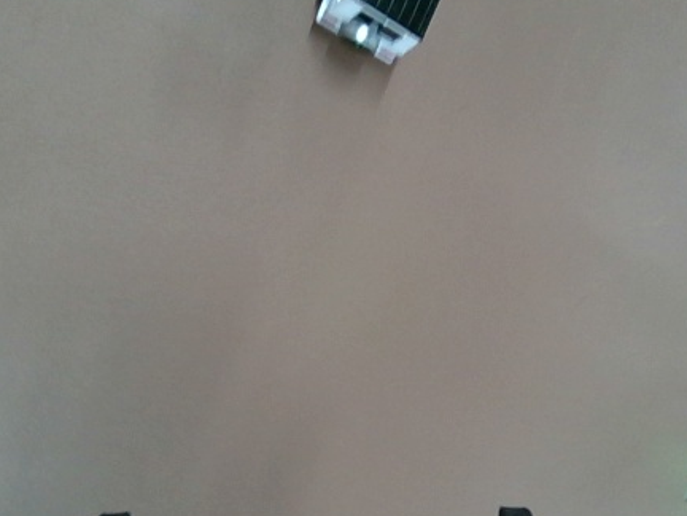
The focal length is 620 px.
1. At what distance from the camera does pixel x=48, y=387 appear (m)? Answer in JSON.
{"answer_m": 0.333}
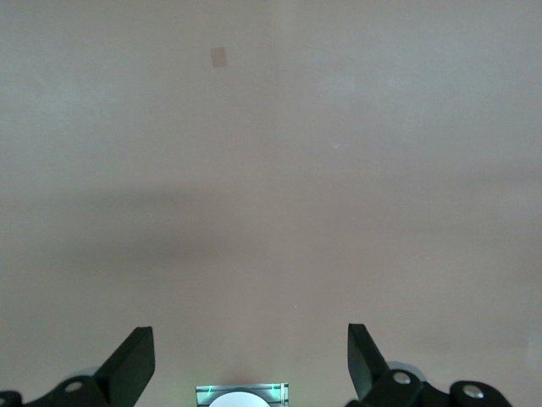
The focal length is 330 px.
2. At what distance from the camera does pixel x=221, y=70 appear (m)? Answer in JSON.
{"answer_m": 0.541}
